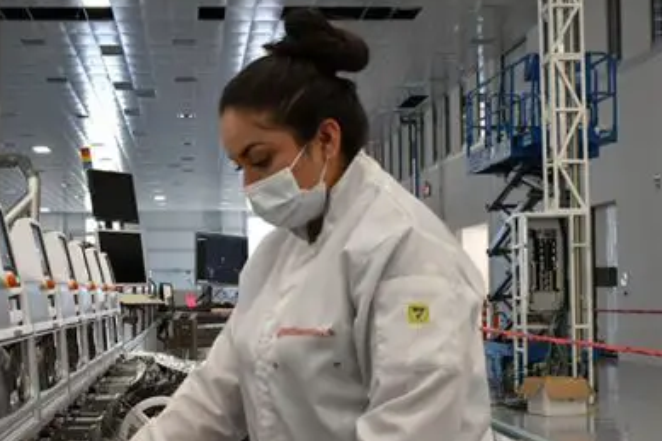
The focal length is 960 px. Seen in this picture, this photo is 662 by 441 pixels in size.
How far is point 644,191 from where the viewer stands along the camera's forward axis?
1399 centimetres

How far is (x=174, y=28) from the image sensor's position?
15295 millimetres

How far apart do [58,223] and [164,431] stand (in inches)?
1616

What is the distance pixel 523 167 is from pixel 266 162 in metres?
11.6

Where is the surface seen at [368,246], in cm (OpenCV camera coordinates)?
(6, 4, 160)

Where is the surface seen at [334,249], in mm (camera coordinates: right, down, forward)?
(5, 52, 1711)

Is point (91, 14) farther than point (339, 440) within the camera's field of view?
Yes

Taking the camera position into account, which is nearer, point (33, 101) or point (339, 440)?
point (339, 440)

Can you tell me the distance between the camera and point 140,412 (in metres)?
4.17

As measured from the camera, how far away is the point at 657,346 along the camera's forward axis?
44.2 feet

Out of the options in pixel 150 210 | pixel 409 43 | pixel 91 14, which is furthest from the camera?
pixel 150 210

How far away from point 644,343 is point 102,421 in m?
10.8

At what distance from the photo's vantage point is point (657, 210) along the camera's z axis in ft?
44.5

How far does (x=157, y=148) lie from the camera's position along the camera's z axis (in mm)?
25715

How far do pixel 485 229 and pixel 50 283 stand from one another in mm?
17360

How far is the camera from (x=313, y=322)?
1665 mm

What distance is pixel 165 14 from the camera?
1463cm

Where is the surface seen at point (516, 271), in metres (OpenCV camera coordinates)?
(1.96, 0.55, 10.47)

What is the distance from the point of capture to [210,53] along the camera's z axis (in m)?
16.9

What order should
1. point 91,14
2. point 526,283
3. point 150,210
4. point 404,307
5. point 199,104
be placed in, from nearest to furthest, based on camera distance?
point 404,307, point 526,283, point 91,14, point 199,104, point 150,210

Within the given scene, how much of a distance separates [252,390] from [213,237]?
8825 mm

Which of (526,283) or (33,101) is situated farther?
(33,101)

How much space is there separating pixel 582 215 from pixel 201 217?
31354 millimetres
